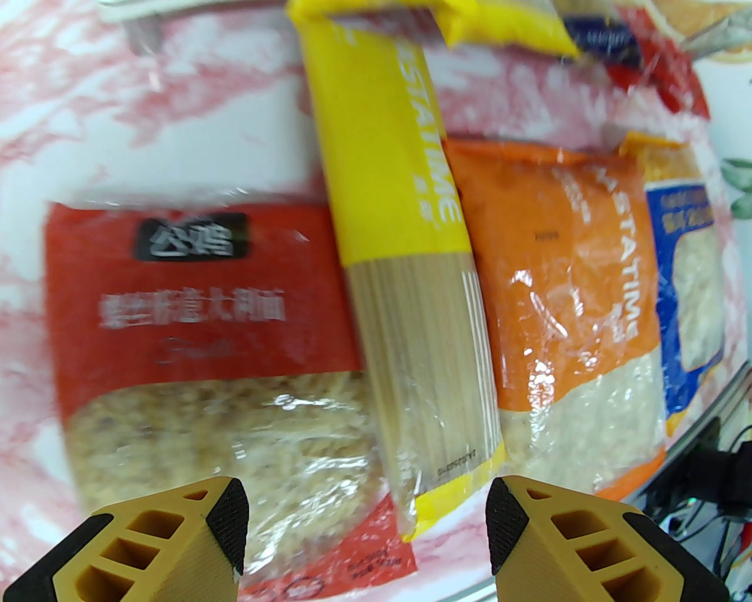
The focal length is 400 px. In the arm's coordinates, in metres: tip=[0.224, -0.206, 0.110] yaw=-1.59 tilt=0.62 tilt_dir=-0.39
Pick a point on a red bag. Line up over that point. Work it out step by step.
Red bag: at (200, 330)
Going straight down, the gripper lands at: (303, 430)
Error right in the image ≈ -0.041 m
Error up in the image ≈ 0.040 m
Image right, in the arm's axes = (cos(yaw), sin(yaw)) = (cos(-1.59), sin(-1.59)) = (-0.019, -1.000)
Image up, in the arm's axes = (-sin(yaw), cos(yaw)) = (1.000, -0.019)
Move = error right * image right + error up * image up = -0.041 * (-0.019, -1.000) + 0.040 * (1.000, -0.019) = (0.041, 0.040) m
Target = tip + move = (0.224, -0.206) + (0.041, 0.040) = (0.265, -0.166) m
Length of the move = sqrt(0.041^2 + 0.040^2) = 0.057 m
Lined up before the move (within 0.02 m)? 0.057 >= 0.02, so no
